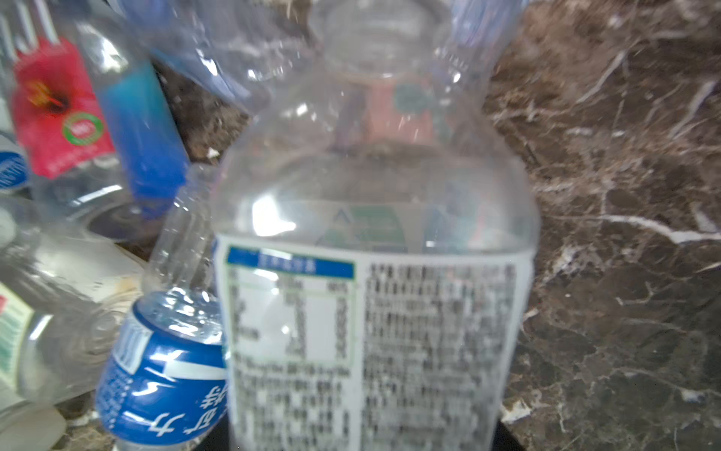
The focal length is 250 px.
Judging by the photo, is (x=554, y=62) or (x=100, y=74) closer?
(x=100, y=74)

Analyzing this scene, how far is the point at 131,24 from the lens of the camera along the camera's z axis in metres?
0.152

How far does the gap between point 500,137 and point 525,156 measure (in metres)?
0.020

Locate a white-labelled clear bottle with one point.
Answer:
(374, 292)

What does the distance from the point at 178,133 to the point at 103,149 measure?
0.205 feet

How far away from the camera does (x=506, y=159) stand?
148mm

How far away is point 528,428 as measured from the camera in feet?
0.493

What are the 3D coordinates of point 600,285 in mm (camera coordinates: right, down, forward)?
(147, 30, 153)

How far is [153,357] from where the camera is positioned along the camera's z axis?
0.109 metres

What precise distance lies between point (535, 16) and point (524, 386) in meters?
0.224

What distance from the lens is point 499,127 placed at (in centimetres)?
16.6

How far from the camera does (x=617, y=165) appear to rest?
6.20 inches

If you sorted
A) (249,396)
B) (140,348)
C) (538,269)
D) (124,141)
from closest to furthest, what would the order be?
(249,396), (140,348), (124,141), (538,269)

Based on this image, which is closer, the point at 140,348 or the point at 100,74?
the point at 140,348

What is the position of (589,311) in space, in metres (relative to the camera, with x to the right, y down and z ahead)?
(0.140, 0.044, 0.152)

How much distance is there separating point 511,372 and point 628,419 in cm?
6.7

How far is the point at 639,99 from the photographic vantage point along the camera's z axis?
159mm

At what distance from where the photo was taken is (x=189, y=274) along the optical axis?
114mm
